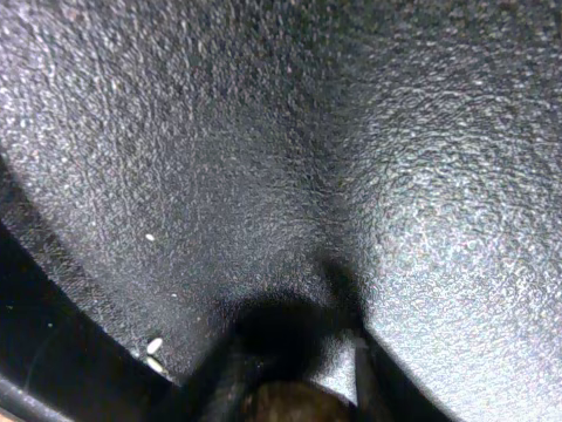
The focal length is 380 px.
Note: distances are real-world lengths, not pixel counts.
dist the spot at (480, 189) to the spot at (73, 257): 8.4 cm
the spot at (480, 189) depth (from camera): 6.8 cm
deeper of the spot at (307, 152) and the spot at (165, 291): The spot at (165, 291)
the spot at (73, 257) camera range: 8.3 cm
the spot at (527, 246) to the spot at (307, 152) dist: 5.1 cm
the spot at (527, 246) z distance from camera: 7.5 cm
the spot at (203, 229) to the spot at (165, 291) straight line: 2.2 cm
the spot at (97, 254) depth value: 8.2 cm
